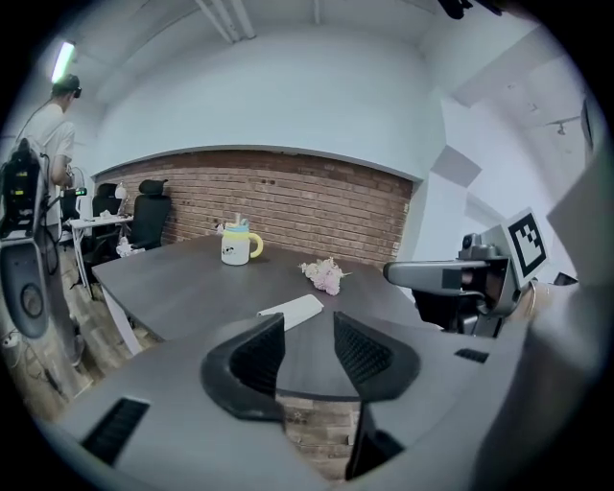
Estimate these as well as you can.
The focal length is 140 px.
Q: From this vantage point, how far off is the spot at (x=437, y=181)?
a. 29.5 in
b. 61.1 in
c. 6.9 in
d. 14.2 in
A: a
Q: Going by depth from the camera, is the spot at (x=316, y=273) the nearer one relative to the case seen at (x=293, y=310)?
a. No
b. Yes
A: a
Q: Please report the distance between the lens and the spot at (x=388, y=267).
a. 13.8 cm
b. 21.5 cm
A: a
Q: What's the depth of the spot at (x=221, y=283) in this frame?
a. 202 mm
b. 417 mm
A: b
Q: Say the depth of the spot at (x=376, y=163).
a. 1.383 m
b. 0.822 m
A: b
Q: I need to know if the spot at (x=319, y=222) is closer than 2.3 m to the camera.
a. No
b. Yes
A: b
